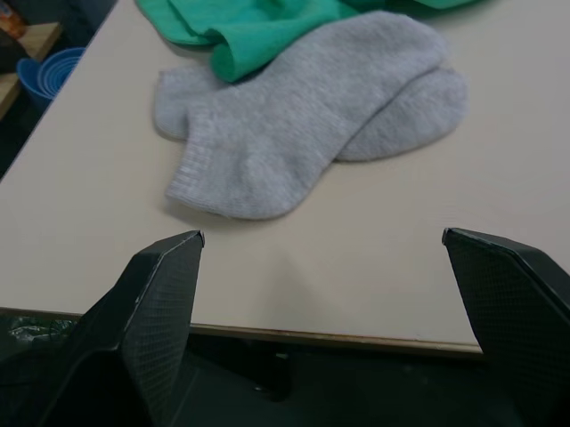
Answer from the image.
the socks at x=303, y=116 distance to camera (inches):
7.1
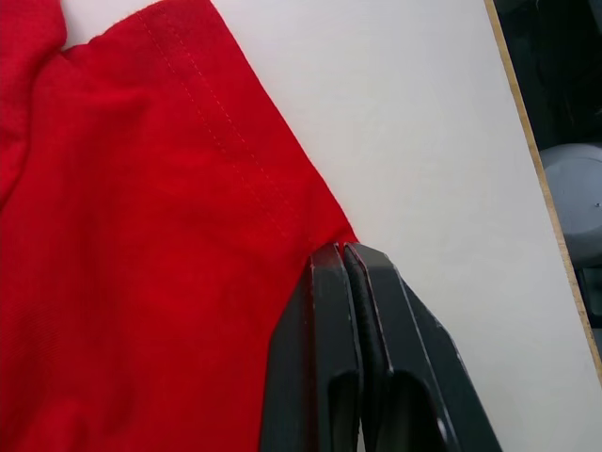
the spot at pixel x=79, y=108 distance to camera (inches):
3.9
